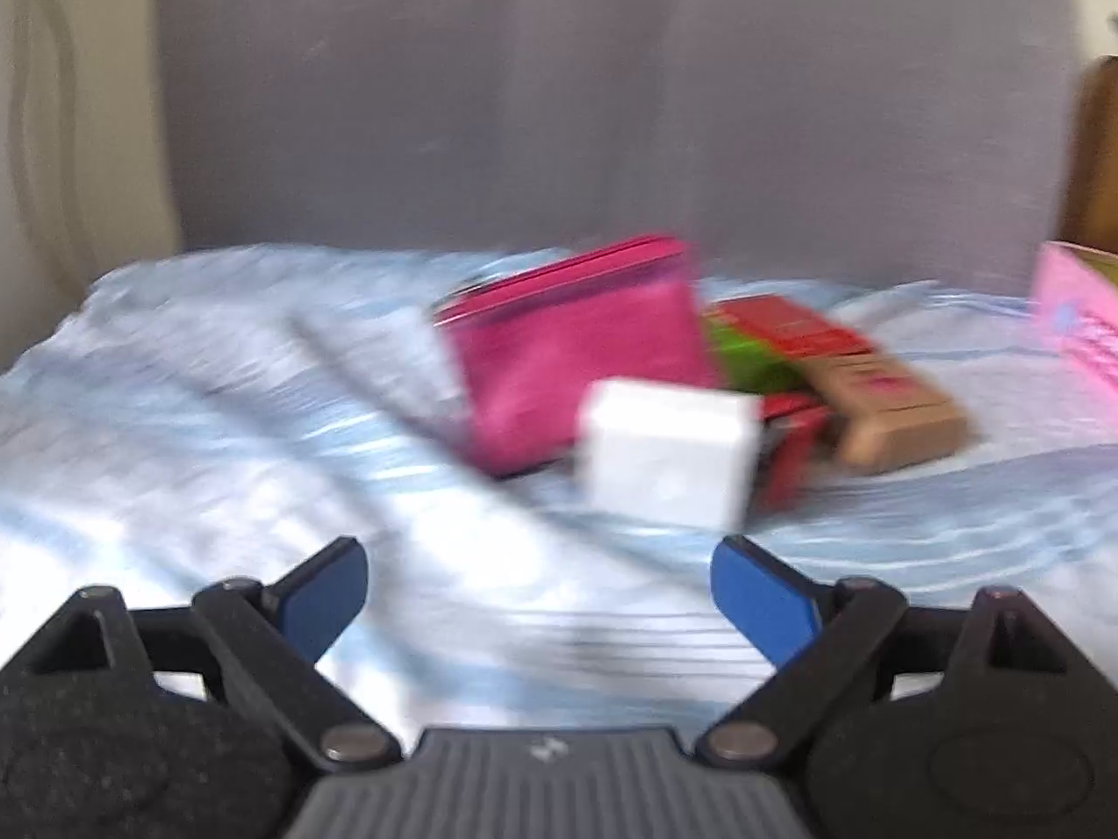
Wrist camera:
i need the depth for the white box @ (667, 462)
20.0 cm.
To grasp the white box @ (667, 462), what opening width is needed?
5.7 cm.
Taking depth into account, what's the distance between the bed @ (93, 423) and the brown box @ (895, 415)?
34.8 cm.
Guess how far the bed is from the lens.
24.5 cm.
